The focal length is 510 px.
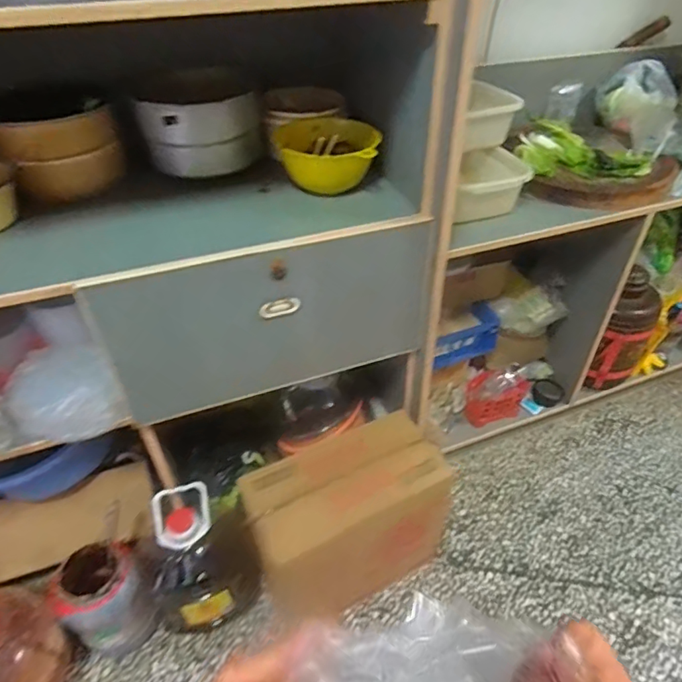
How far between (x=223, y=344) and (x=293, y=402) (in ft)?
2.014

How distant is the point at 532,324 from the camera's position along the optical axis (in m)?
1.372

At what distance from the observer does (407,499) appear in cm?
101.6

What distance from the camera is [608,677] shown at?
27.7 centimetres

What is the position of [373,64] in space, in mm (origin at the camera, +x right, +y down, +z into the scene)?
(65, -538, 987)

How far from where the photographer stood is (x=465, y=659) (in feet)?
0.878

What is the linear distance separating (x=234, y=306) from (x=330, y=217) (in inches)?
11.07

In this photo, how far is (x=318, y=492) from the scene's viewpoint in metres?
1.033

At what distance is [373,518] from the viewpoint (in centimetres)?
100.8

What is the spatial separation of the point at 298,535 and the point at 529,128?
1.090 m

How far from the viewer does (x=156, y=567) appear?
1.076 meters

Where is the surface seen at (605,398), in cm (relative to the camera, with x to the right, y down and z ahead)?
(90.0, 19.5, 167.9)

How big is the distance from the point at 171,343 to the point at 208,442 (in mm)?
441

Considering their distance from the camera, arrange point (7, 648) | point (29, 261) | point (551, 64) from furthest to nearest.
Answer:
1. point (551, 64)
2. point (7, 648)
3. point (29, 261)

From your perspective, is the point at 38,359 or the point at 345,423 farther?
the point at 345,423

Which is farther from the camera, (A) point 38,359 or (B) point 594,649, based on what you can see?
(A) point 38,359

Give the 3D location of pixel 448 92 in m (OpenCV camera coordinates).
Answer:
(0.165, -0.380, 0.768)

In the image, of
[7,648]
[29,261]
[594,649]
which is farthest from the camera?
[7,648]

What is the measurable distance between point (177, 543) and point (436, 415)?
2.649ft

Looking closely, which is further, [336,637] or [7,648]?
[7,648]

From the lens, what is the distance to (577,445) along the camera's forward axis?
1552 millimetres

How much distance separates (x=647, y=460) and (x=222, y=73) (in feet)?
5.066

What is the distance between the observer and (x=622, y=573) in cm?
128.2
